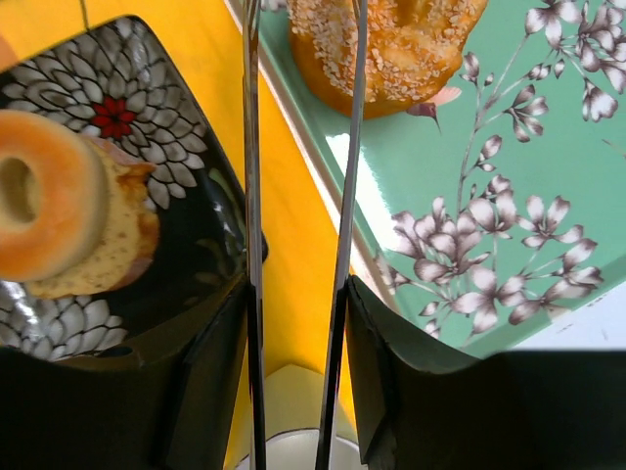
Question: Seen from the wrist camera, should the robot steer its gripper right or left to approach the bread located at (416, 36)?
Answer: right

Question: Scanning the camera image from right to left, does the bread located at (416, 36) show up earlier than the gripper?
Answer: yes

